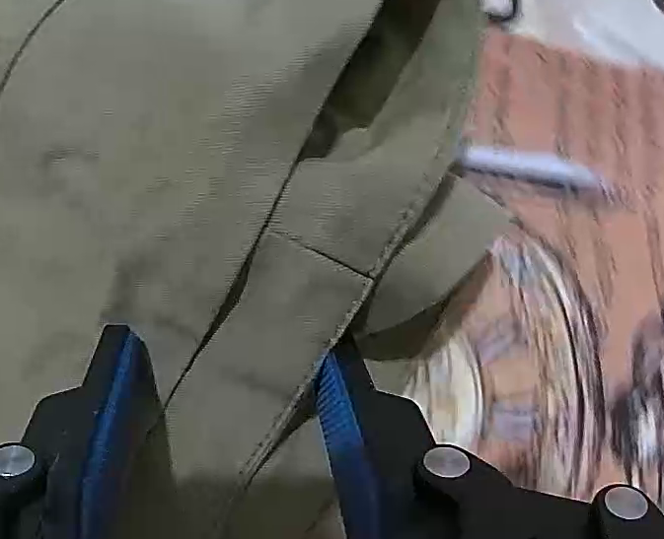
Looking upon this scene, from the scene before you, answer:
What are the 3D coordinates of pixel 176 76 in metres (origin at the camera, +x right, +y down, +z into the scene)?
(-0.033, -0.042, 0.124)

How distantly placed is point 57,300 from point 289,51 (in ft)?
0.237

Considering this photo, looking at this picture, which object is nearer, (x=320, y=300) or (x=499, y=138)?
(x=320, y=300)

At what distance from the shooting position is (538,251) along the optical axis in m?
0.161

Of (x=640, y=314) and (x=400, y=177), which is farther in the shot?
(x=640, y=314)

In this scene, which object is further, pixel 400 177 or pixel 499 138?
pixel 499 138

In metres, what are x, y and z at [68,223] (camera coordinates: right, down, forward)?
(-0.056, -0.009, 0.120)

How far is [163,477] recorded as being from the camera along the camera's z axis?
10.3 cm

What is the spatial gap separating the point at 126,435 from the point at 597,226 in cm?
14.1

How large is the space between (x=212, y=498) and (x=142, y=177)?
6.6 cm

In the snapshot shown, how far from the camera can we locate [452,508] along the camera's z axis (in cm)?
7.5

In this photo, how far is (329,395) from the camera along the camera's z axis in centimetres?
10.8

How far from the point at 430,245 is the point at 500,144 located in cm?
6.2

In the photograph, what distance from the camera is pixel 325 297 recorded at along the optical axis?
4.68 inches

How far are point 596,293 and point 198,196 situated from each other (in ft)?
0.360

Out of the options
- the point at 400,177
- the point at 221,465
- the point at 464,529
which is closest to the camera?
the point at 464,529

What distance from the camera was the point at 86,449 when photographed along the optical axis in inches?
3.10

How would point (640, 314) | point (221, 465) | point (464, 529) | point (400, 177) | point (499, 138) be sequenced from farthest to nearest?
1. point (499, 138)
2. point (640, 314)
3. point (400, 177)
4. point (221, 465)
5. point (464, 529)

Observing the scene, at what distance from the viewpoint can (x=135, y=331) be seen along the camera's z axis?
114 mm

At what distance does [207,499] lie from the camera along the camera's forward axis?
105 mm

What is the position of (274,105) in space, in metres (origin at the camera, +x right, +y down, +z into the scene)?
(-0.012, -0.034, 0.123)

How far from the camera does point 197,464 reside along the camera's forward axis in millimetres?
106
